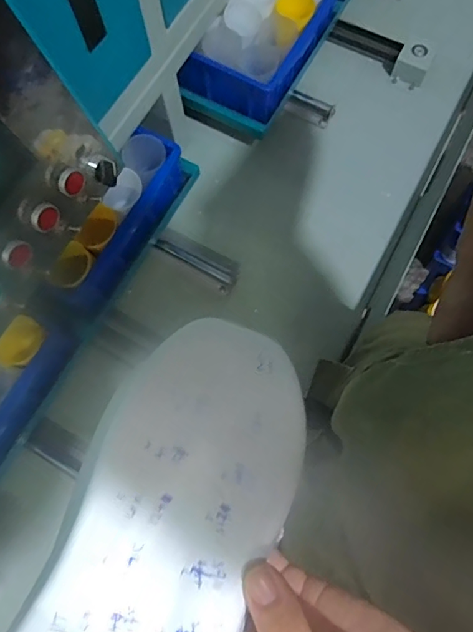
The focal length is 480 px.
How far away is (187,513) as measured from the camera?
0.774 ft

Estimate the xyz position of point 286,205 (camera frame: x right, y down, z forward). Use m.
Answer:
(0.088, -0.193, 0.827)

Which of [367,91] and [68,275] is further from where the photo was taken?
[367,91]

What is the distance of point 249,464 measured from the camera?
24.5cm

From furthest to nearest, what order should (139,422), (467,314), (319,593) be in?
(467,314)
(319,593)
(139,422)

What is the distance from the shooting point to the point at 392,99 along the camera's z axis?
848 mm

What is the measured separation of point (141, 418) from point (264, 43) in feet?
2.184

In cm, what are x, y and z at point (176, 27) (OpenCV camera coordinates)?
(-8.0, -38.3, 60.8)

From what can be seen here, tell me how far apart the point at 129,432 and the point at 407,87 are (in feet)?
2.828

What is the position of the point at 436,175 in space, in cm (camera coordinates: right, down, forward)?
(35.2, -24.7, 82.7)

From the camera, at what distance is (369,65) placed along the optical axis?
85.6 centimetres

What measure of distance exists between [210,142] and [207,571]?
74.6 centimetres

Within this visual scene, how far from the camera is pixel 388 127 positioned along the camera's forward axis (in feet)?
2.735

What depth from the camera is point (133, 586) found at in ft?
0.740

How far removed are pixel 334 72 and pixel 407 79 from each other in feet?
0.448

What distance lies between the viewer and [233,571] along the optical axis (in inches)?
9.00

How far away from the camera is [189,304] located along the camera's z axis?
2.587 feet

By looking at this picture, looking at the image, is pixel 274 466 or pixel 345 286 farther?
pixel 345 286

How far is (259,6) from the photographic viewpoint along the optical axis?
2.409 ft

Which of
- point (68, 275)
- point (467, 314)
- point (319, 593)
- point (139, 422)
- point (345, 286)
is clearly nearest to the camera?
point (139, 422)

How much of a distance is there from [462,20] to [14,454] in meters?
1.185

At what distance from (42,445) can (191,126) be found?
22.35 inches

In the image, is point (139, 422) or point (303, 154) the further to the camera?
point (303, 154)
